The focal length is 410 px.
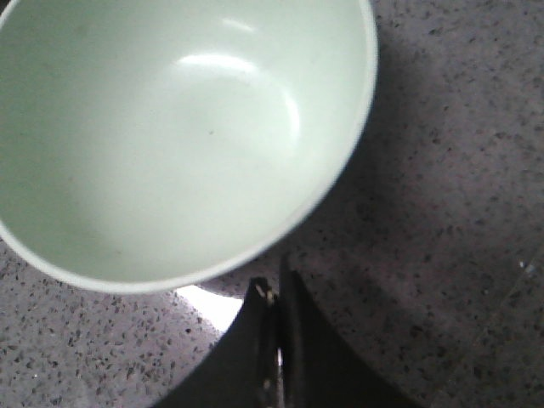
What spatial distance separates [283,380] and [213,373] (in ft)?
0.133

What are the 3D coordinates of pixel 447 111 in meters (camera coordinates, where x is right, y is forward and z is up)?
(0.064, 0.155, 0.031)

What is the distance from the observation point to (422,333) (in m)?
0.138

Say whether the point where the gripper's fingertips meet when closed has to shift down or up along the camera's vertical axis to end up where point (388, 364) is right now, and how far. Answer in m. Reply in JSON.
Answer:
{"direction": "down", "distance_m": 0.024}

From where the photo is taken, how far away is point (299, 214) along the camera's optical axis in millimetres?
97

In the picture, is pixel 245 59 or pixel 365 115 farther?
pixel 245 59

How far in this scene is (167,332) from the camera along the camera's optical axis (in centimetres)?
15.7

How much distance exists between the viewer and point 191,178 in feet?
0.554

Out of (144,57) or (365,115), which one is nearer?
(365,115)

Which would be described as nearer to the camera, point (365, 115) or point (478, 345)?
point (365, 115)

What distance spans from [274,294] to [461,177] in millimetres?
87

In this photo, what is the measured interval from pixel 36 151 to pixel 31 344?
3.10 inches

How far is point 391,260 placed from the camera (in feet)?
0.478

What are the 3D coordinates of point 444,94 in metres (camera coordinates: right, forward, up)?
(0.064, 0.157, 0.038)

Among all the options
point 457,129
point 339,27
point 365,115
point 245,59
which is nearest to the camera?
point 365,115

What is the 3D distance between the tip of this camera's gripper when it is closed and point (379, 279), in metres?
0.045

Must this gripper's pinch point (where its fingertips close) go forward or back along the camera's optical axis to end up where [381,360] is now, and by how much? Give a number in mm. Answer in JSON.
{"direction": "forward", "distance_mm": 21}

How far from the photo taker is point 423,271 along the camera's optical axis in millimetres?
143

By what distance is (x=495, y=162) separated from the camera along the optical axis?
147mm

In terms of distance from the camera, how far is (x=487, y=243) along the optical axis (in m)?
0.141

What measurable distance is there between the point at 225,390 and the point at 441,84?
5.41 inches

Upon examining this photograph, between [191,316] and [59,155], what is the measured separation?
0.252 feet

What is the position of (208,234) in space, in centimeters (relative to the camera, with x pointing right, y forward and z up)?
(-2.4, 15.3, -1.4)

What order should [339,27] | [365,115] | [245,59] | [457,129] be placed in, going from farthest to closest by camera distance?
[245,59] → [457,129] → [339,27] → [365,115]

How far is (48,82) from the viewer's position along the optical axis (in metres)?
0.151

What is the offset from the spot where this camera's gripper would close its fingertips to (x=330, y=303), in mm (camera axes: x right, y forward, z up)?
(19, 29, -6)

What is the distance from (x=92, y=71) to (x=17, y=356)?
11.7cm
